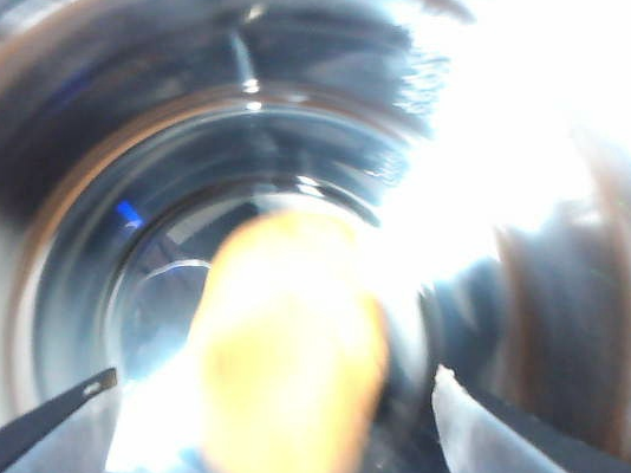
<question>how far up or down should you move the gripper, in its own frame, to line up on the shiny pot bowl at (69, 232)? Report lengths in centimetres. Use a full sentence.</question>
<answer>The gripper's vertical error to the shiny pot bowl at (69, 232), expressed in its own frame, is 2.1 centimeters up.</answer>
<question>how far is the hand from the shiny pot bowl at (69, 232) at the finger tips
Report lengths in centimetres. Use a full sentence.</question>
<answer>The shiny pot bowl at (69, 232) is located 9.6 centimeters from the end effector's fingertips.</answer>
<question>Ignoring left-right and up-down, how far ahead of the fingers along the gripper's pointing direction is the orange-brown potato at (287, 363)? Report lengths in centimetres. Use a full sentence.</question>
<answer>Depth-wise, along the approach, the orange-brown potato at (287, 363) lies in front of the fingers by 1.1 centimeters.</answer>
